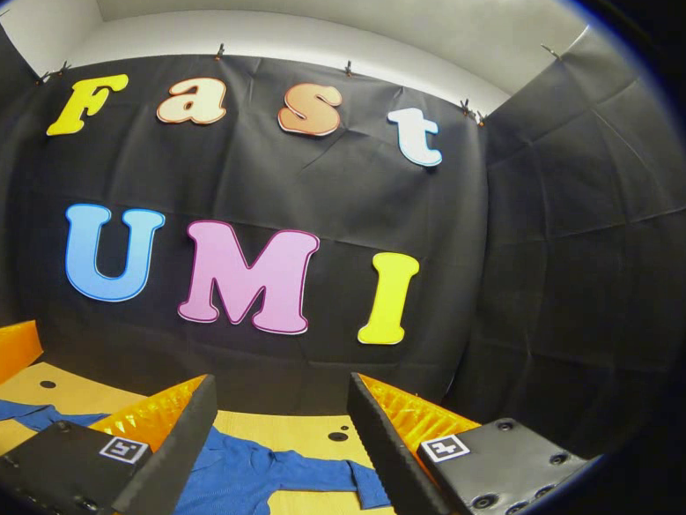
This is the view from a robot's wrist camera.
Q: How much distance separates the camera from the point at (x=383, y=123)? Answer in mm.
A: 912
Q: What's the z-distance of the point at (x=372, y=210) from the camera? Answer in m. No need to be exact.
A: 0.86
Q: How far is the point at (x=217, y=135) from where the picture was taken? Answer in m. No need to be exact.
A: 0.72
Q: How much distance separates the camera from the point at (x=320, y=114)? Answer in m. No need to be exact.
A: 0.84
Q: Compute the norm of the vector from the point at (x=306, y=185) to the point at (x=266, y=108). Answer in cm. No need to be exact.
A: 34
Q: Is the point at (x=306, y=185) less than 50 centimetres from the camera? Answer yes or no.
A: No.
